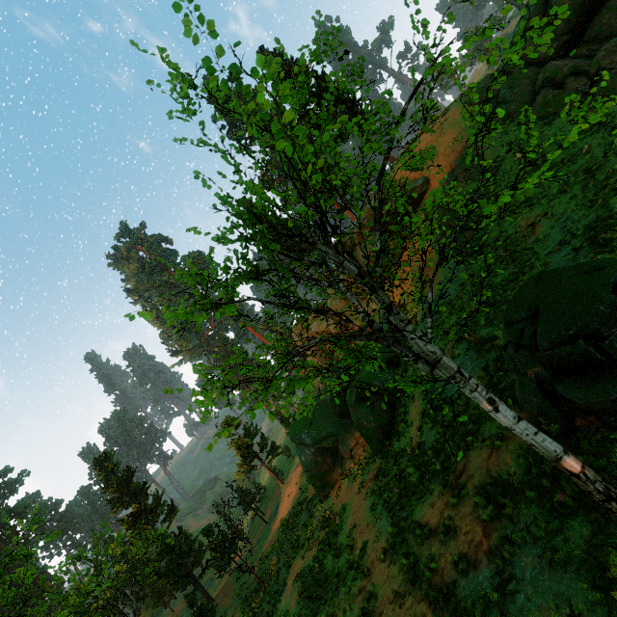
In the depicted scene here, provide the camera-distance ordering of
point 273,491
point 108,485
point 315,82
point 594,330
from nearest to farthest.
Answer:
point 594,330 < point 315,82 < point 108,485 < point 273,491

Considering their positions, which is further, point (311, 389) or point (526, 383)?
point (526, 383)

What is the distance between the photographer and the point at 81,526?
76125 millimetres

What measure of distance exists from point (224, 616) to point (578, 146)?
41421mm

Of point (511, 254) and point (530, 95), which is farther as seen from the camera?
point (530, 95)

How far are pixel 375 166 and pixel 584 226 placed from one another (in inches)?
430

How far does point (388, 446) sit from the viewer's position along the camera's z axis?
57.5ft

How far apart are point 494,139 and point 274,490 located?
56.4 meters

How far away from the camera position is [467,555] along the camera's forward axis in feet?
26.6

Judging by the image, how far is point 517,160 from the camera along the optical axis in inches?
616

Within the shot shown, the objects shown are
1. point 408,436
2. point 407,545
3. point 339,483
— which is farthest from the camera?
point 339,483

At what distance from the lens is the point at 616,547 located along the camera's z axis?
206 inches

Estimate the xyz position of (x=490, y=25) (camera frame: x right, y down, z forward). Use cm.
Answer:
(237, -370, 403)

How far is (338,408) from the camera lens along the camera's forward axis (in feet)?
74.6

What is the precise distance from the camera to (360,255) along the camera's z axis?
27047mm

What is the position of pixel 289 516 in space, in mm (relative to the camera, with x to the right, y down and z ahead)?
(-1732, 19140, 28422)

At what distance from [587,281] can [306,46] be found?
23.9 ft

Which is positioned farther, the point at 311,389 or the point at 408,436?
the point at 408,436

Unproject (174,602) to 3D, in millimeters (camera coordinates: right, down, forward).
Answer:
(-23020, 50611, 53188)

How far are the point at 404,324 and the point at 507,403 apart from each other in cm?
571

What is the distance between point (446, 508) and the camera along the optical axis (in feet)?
32.2

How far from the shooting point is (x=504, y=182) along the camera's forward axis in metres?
15.9

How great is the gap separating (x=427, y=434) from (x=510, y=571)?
635cm
